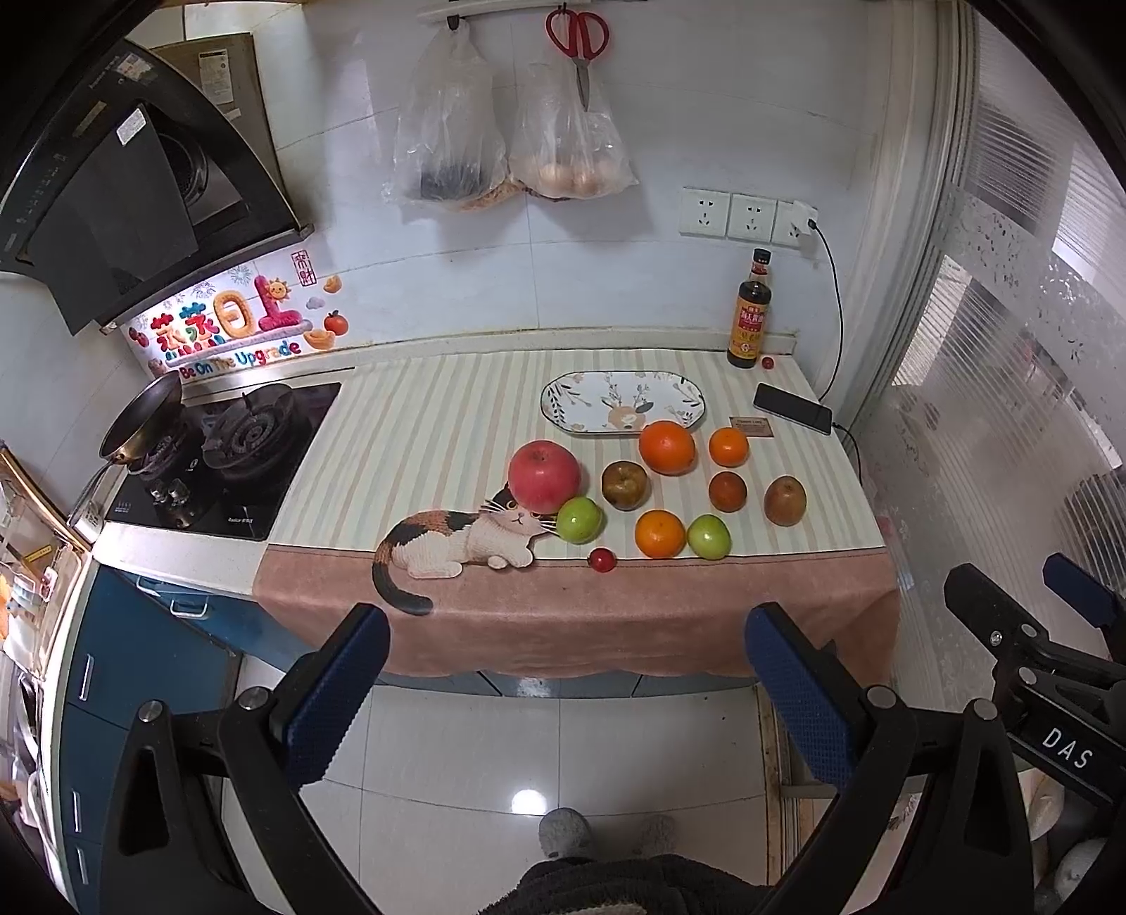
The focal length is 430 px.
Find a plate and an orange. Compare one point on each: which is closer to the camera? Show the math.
Plate: at (580, 402), depth ≈ 73.6 cm
Orange: at (659, 532), depth ≈ 52.5 cm
Compare the depths: 52.5 < 73.6
Answer: orange
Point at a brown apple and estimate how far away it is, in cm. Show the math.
Location: (623, 481)
Edge pixels: (624, 461), (624, 510)
Apparent span = 510 - 461 = 49 px
Physical span ≈ 6.6 cm
Distance = focal length · physical span / apparent span = 430 · 6.6 / 49 = 57.9 cm
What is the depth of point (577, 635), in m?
0.528
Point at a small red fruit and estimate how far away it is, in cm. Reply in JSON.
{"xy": [599, 560], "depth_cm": 53.0}
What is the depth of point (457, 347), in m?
0.849
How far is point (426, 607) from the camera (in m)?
0.515
